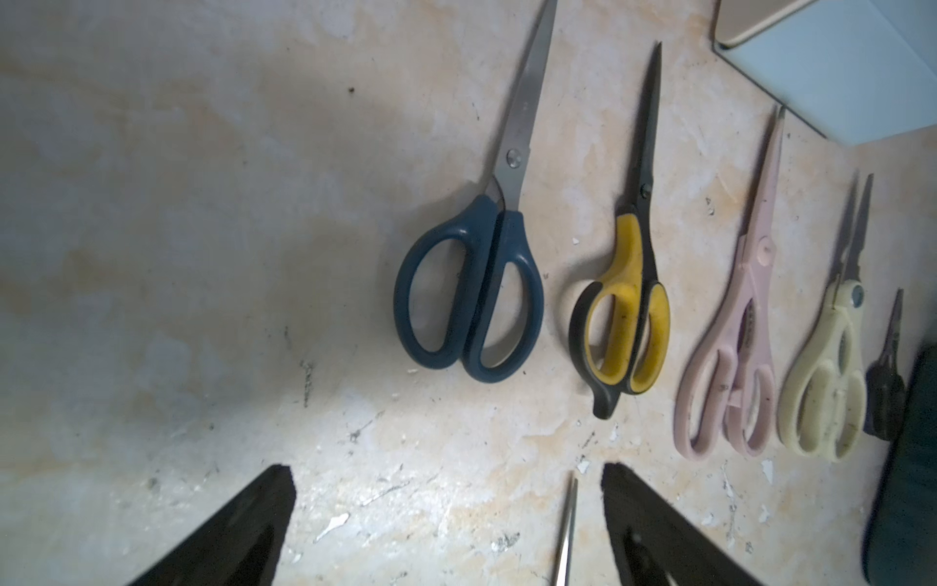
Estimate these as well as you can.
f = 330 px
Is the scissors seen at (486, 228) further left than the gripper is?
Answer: no
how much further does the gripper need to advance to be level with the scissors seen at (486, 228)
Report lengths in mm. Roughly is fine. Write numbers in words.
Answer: sixty-eight millimetres
